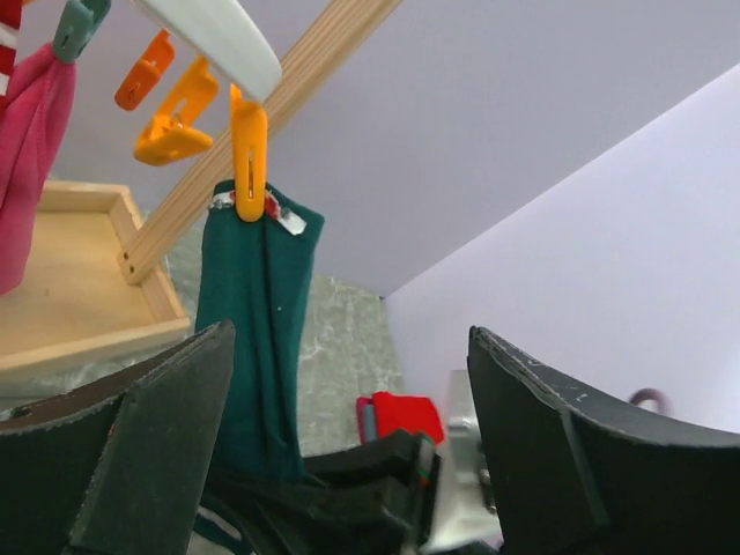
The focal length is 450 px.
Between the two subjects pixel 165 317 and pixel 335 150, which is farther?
pixel 335 150

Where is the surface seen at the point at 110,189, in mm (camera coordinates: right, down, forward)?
(-372, -131, 646)

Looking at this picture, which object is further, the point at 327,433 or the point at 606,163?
the point at 606,163

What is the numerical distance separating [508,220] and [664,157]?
1.019 ft

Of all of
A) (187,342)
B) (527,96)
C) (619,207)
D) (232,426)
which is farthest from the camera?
(619,207)

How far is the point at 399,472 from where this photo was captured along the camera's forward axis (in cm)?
23.6

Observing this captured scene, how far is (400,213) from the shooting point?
92.4 cm

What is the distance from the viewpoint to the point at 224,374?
0.140m

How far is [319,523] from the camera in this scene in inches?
8.68

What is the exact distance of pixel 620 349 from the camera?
0.788 meters

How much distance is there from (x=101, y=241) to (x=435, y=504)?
62.0cm

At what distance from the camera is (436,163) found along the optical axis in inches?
32.59

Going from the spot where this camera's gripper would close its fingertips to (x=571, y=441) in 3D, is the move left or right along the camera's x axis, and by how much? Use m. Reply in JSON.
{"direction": "right", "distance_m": 0.039}

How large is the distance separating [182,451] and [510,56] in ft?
2.400

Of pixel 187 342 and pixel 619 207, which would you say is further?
pixel 619 207

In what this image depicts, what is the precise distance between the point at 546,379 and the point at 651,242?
84.8 centimetres

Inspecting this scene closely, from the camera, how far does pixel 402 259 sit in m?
1.064

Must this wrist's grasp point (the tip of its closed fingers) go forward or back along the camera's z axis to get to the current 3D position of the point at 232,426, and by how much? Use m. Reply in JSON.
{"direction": "forward", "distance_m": 0.088}

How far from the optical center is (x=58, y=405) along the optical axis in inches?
3.20

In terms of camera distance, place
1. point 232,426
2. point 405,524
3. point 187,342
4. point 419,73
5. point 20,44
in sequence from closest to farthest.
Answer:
point 187,342
point 405,524
point 232,426
point 20,44
point 419,73

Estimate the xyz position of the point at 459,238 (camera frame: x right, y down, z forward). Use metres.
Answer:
(0.210, -0.096, 1.047)

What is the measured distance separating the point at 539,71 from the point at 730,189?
14.80 inches

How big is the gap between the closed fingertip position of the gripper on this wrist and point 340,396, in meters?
0.738

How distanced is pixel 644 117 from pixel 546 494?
3.196ft

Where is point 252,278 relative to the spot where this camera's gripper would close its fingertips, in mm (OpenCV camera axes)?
(-53, -19, 80)

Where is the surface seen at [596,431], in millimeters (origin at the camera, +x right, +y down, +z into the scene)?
(34, 22, 66)

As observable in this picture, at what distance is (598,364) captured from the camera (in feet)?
2.647
